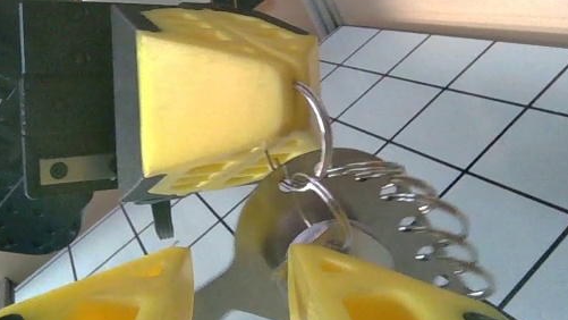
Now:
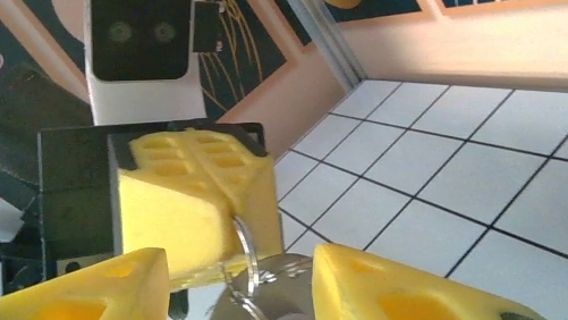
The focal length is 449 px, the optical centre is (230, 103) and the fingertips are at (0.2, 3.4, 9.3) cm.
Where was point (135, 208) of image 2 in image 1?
[160, 75]
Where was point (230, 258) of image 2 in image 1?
[288, 135]
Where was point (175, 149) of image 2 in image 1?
[198, 21]
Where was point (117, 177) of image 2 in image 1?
[135, 41]
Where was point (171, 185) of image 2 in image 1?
[211, 47]
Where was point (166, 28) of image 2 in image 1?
out of view
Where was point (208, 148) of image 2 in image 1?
[236, 23]
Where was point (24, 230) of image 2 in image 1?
out of view
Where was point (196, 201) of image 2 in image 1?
[246, 63]
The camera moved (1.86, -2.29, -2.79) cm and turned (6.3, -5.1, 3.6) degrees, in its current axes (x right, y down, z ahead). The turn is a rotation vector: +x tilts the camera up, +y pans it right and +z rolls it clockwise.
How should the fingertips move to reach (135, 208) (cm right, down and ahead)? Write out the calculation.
Match in image 1: (160, 75)
Lens distortion: small
Corrected for the turn = (160, 75) rotated by (-6.3, 5.1, -3.6) degrees = (200, 128)
Shift in y = 128 - 208 = -80 px
Pixels from centre = 128 - 103 = 25 px
Depth = (focal length × move down - pixels from centre × move ahead) / shift = (449 × (-2.29) - 25 × (-2.79)) / (-80) = (-1028.21 - (-69.75)) / (-80) = -958.46 / (-80) = 12.0 cm
Right of the camera = (x - centre x) × depth / focal length = (135 - 230) × 12.0 / 449 = -2.5 cm
Down from the camera = (y - centre y) × depth / focal length = (208 - 103) × 12.0 / 449 = 2.8 cm
From the fingertips = (right, down, depth) - fingertips = (-2.5, 2.8, 12.0) - (0.2, 3.4, 9.3) = (-2.7, -0.6, 2.7) cm
Would the fingertips close on that exact spot? no
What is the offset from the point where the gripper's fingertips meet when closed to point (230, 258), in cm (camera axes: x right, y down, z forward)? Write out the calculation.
Match in image 1: (288, 135)
Lens distortion: small
Corrected for the turn = (288, 135) rotated by (-6.3, 5.1, -3.6) degrees = (334, 181)
Shift in x = 334 - 230 = 104 px
Pixels from centre = 334 - 230 = 104 px
Depth = (focal length × move right - pixels from centre × move ahead) / shift = (449 × 1.86 - 104 × (-2.79)) / 104 = (835.14 - (-290.16)) / 104 = 1125.3 / 104 = 10.8 cm
Right of the camera = (x - centre x) × depth / focal length = (230 - 230) × 10.8 / 449 = 0.0 cm
Down from the camera = (y - centre y) × depth / focal length = (258 - 103) × 10.8 / 449 = 3.7 cm
From the fingertips = (right, down, depth) - fingertips = (0.0, 3.7, 10.8) - (0.2, 3.4, 9.3) = (-0.2, 0.3, 1.5) cm
Would the fingertips close on that exact spot? maybe
